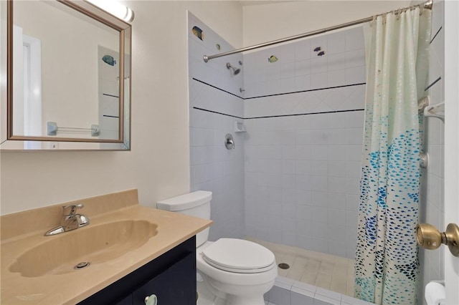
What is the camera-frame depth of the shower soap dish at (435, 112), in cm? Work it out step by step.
Opposite edges: (423, 112), (444, 112)
Physical size across the line of sight ≈ 9.3 cm
Size in pixels = 444 − 423 = 21 px
Focal length ≈ 230 px
Distance from the camera = focal length × physical size ÷ size in pixels = 230 × 9.3 ÷ 21 = 101.9 cm
